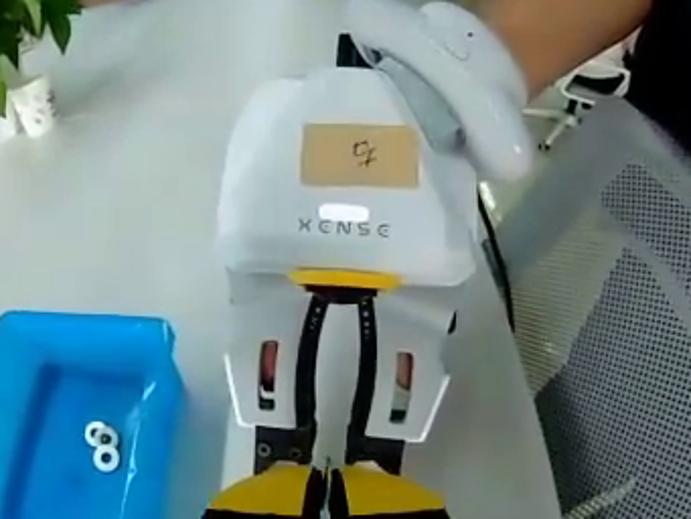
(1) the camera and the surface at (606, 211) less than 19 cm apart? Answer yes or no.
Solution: No
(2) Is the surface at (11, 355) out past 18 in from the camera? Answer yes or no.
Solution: No
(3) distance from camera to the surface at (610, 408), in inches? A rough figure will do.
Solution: About 9 in
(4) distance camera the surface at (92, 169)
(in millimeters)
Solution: About 396 mm
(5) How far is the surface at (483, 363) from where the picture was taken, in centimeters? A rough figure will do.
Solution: About 26 cm
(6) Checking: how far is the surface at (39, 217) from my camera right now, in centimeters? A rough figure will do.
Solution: About 34 cm
